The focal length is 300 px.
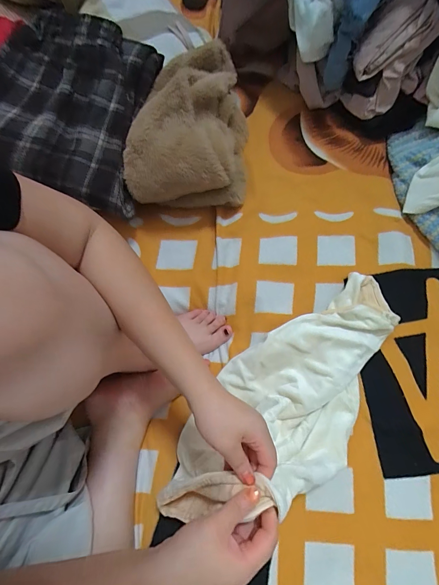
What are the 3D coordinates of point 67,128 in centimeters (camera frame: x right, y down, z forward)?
(-24.0, -25.9, 47.4)

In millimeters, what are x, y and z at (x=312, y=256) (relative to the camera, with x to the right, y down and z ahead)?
(166, -65, 540)

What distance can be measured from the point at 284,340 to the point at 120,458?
30.2 cm

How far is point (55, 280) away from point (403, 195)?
1.935 feet

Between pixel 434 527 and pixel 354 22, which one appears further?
pixel 354 22

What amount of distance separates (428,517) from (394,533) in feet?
0.180

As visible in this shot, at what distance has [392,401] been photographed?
0.472 meters

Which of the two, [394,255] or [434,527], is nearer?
[434,527]

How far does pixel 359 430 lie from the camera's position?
460 millimetres

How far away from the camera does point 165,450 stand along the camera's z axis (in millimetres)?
467

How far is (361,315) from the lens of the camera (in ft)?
1.541

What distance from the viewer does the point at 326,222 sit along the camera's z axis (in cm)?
55.5

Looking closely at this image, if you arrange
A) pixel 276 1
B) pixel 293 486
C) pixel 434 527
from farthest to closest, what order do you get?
pixel 276 1 → pixel 434 527 → pixel 293 486

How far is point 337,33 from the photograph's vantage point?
0.509m

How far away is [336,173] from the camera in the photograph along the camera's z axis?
0.587m

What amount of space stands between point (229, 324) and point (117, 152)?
34.5 centimetres

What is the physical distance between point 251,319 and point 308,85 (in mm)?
472

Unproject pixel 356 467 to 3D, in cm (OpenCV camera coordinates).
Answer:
(20.2, 25.8, 44.3)

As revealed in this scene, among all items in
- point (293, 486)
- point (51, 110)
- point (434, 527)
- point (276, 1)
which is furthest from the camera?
point (276, 1)

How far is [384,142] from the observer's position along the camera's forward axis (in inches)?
23.31

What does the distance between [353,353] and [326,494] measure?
20.5 centimetres

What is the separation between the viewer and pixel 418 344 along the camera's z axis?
497 mm
